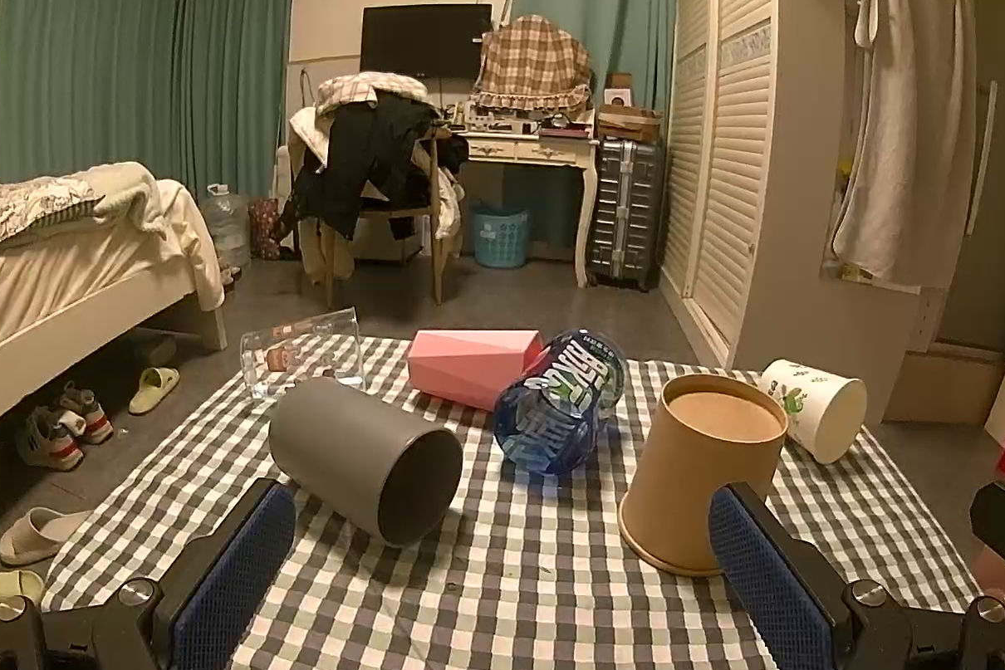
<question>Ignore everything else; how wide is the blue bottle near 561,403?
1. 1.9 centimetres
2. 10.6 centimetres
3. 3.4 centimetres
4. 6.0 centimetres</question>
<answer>4.</answer>
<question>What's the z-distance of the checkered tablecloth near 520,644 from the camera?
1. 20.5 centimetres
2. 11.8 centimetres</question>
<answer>1.</answer>
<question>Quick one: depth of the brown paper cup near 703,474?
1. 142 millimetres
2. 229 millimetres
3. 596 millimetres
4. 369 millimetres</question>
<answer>2.</answer>
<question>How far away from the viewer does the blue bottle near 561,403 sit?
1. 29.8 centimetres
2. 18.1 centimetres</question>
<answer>1.</answer>
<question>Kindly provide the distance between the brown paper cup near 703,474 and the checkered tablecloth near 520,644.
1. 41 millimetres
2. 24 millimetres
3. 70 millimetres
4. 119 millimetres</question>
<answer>4.</answer>
